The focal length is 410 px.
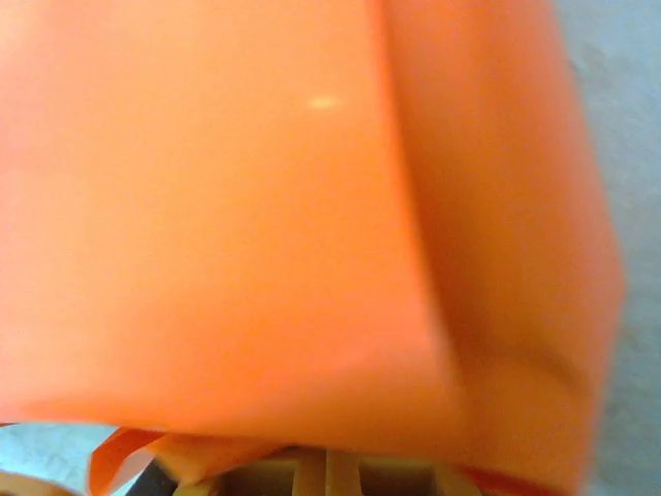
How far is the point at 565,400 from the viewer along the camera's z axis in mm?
84

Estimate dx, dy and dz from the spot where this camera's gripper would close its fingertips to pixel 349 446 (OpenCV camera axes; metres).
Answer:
(0.003, -0.003, -0.031)

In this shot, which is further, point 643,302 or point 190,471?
point 643,302

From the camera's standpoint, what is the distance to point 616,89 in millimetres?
81

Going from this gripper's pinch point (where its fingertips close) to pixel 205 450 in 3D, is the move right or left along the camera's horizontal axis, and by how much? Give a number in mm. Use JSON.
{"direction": "left", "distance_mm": 19}

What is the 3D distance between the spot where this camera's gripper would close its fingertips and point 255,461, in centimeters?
3.6

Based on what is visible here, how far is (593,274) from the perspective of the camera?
0.083 metres

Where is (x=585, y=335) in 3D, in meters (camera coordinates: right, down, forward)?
(0.053, 0.019, 0.084)

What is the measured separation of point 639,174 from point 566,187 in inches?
0.50

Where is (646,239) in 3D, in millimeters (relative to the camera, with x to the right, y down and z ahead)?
(62, -1, 79)

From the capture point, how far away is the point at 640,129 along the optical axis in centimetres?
7.9

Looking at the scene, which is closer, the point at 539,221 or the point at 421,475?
the point at 421,475

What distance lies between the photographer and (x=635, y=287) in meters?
0.080

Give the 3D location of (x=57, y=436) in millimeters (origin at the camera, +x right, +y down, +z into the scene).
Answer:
(-179, 126, 266)

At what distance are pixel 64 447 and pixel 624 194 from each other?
1.045 feet

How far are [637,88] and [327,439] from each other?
0.288 feet

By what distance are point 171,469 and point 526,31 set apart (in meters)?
0.108

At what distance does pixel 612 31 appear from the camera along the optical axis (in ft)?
0.268

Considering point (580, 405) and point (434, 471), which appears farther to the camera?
point (580, 405)

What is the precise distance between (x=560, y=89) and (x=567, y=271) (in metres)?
0.039

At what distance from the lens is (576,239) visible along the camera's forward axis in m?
0.085

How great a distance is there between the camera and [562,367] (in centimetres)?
8.5

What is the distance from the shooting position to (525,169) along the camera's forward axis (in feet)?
0.290
